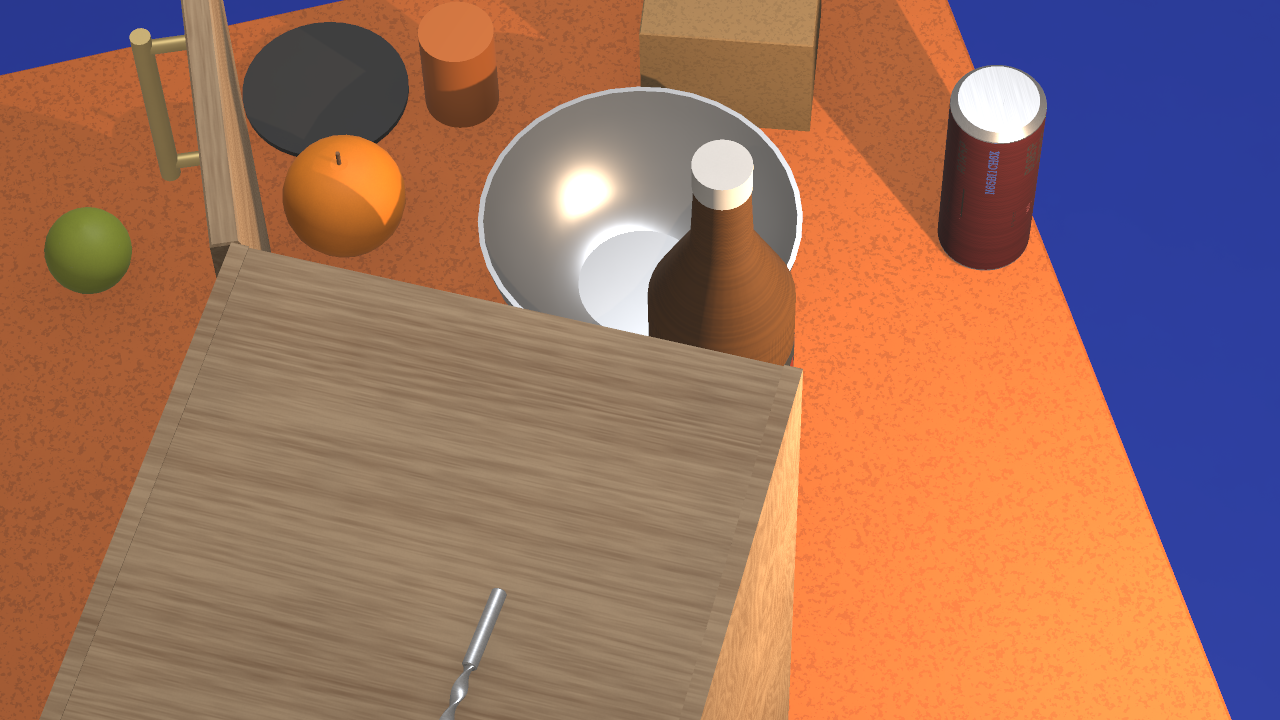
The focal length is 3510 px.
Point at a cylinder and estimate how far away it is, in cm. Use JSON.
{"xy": [458, 64], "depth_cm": 202.9}
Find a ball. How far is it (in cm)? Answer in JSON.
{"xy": [88, 250], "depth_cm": 198.5}
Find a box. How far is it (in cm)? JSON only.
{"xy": [736, 55], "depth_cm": 201.9}
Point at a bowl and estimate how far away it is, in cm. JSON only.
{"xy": [615, 200], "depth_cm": 203.8}
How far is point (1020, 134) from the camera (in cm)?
191.1
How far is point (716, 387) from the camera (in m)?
1.536
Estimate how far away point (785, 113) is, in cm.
206.2
